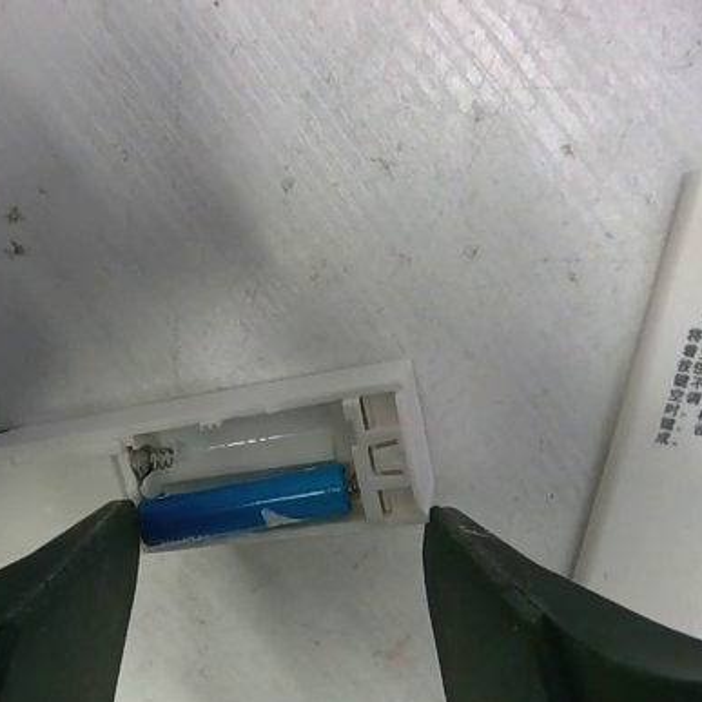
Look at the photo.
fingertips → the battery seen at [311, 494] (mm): 12
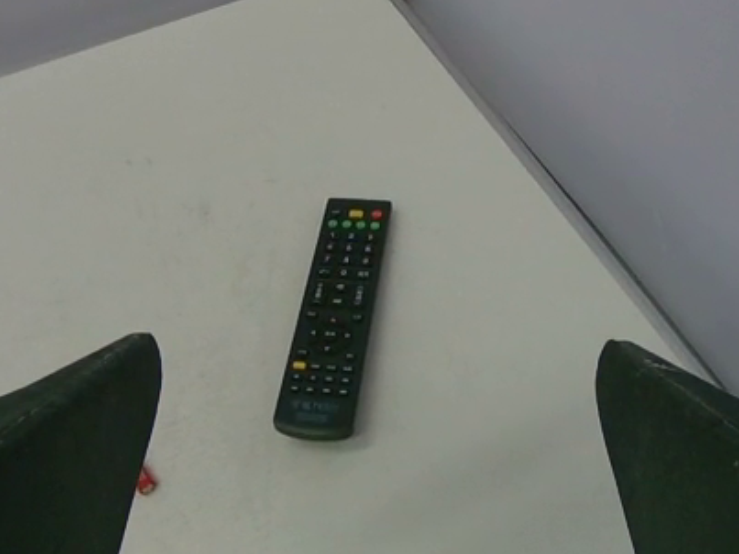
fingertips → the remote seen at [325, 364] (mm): 286
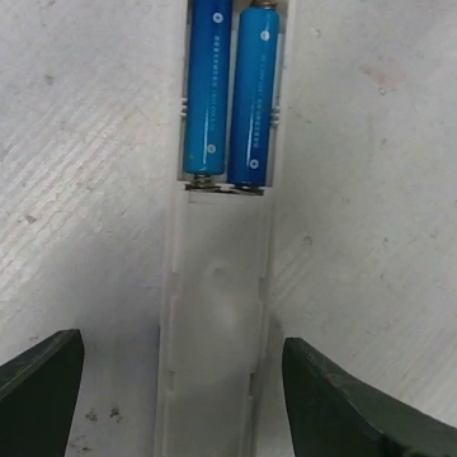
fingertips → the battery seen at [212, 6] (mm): 91
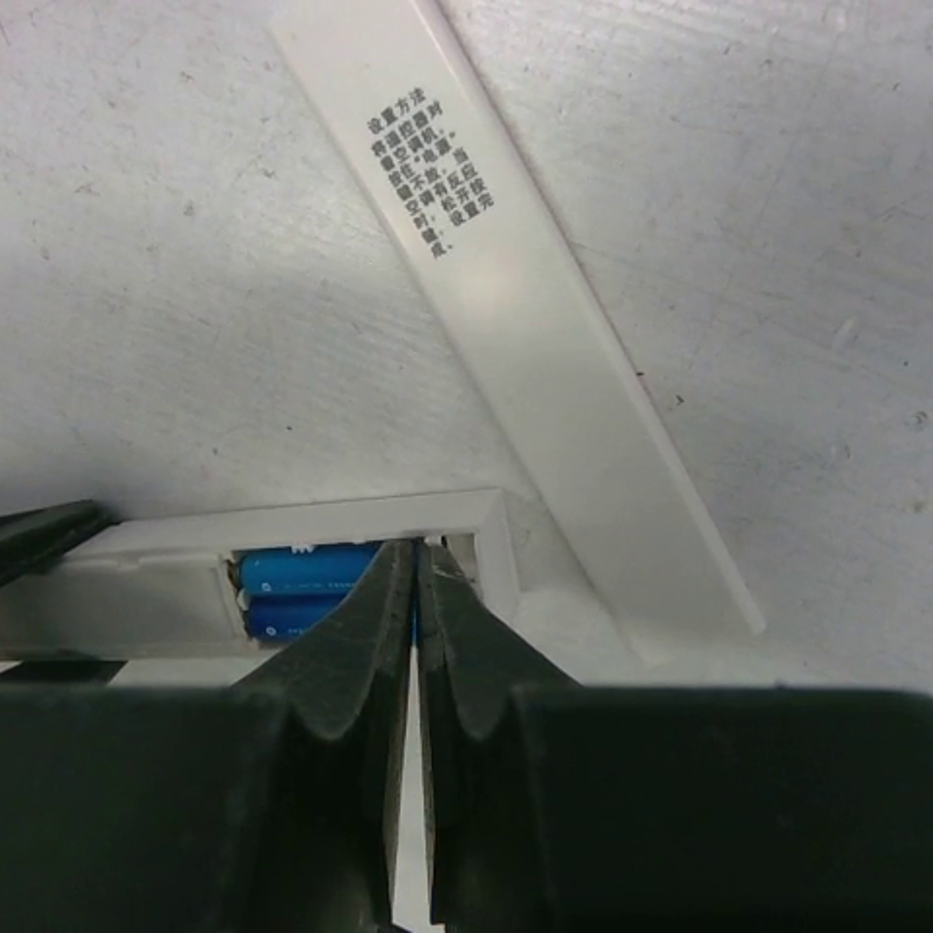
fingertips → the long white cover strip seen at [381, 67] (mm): 90
